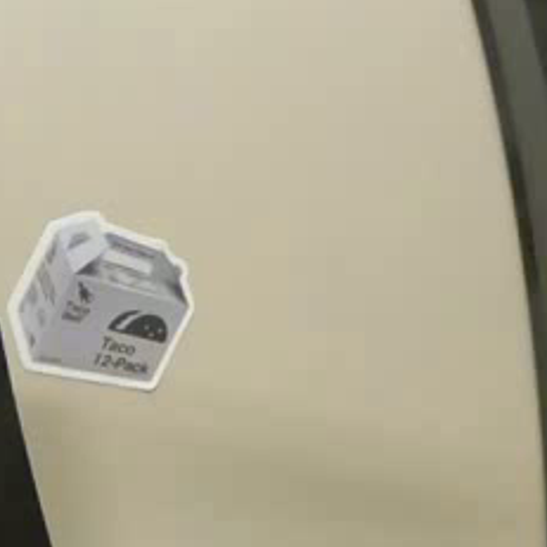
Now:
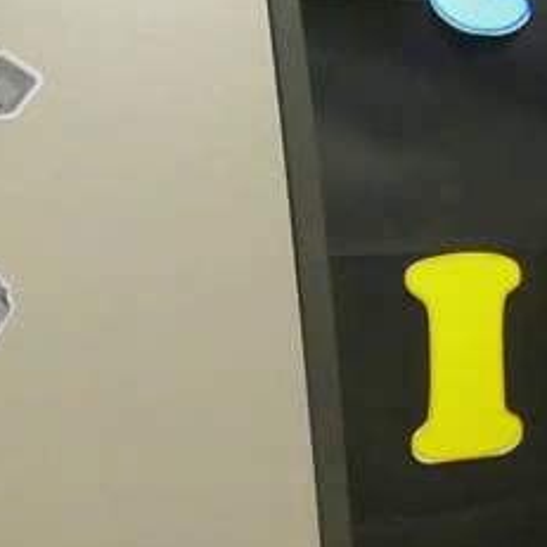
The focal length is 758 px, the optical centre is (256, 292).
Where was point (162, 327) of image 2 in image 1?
[355, 306]
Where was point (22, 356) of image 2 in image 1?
[195, 347]
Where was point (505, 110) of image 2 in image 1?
out of view
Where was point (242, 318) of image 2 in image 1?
[459, 289]
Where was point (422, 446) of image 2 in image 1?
out of view
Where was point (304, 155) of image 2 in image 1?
[521, 73]
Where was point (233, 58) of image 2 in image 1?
out of view
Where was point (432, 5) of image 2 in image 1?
out of view
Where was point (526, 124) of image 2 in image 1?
out of view
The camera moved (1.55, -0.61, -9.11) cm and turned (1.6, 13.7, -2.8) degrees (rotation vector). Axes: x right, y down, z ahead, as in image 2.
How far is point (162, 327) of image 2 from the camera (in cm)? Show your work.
Match in image 1: (355, 306)
Lens distortion: too large to triangulate
Depth ≈ 38.8 cm
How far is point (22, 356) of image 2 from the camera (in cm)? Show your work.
Match in image 1: (195, 347)
Lens distortion: too large to triangulate
Depth ≈ 38.2 cm
